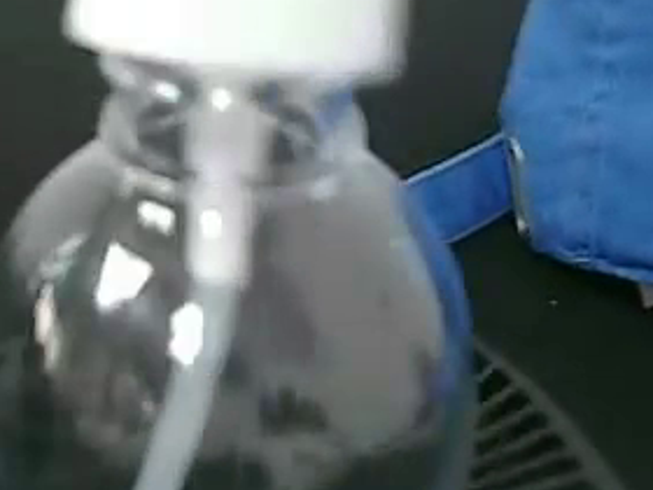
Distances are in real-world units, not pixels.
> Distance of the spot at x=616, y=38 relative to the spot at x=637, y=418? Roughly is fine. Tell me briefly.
8 centimetres
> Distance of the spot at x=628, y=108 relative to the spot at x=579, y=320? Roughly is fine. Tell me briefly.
5 centimetres
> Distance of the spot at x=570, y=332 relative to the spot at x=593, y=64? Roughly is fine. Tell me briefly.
6 centimetres
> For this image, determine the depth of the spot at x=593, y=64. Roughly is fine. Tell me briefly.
About 24 centimetres.
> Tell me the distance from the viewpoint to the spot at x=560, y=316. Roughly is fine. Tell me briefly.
That's 24 centimetres.
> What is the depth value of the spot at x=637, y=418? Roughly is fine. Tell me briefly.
That's 21 centimetres.
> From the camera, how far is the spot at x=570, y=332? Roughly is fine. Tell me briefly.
Around 23 centimetres.
